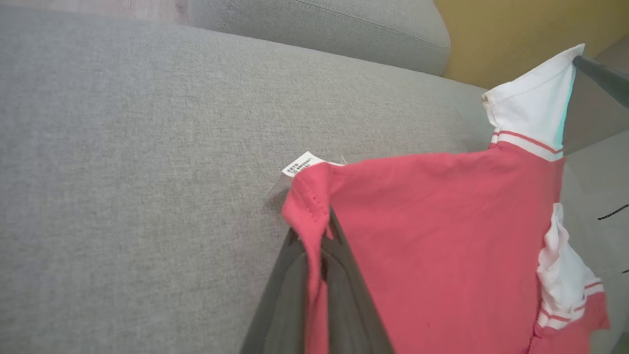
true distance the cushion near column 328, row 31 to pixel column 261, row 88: 11.6 inches
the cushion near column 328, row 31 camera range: 16.8 inches
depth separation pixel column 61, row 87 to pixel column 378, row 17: 12.1 inches
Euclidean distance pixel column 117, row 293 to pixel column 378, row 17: 21.9 inches
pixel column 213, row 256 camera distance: 5.5 inches
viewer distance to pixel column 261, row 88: 8.3 inches
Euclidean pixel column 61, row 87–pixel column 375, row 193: 8.9 inches
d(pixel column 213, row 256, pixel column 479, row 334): 8.3 inches
